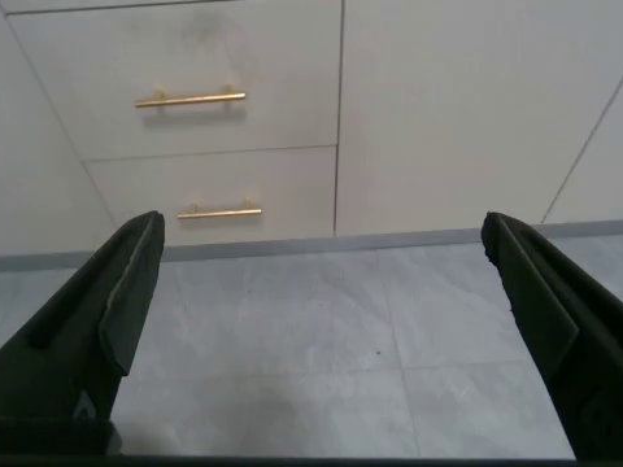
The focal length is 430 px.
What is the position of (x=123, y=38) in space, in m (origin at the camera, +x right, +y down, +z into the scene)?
(-0.257, -0.267, 0.568)

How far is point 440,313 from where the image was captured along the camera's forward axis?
2.743ft

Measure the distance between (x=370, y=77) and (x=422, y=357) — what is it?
496mm

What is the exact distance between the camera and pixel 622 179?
2.824 ft

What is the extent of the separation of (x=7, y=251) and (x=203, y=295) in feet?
1.452

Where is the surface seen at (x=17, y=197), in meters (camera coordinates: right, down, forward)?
(-0.552, -0.067, 0.773)

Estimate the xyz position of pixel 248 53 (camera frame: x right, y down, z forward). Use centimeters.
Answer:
(-9.2, -26.2, 61.3)

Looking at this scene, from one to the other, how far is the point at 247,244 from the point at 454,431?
0.534m

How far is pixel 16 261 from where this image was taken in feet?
3.101

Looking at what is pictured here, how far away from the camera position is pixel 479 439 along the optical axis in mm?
699

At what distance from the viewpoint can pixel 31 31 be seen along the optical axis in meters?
0.548

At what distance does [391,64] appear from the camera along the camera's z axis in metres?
0.643

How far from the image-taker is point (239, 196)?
2.679 ft

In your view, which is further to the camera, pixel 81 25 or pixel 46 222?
pixel 46 222

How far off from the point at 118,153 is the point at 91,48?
187mm

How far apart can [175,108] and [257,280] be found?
389mm

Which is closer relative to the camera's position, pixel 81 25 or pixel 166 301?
pixel 81 25

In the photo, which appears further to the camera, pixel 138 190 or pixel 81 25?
pixel 138 190

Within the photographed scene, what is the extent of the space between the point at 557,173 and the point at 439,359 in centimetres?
42.5

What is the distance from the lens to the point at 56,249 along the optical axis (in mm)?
904

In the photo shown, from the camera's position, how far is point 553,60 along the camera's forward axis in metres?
0.656
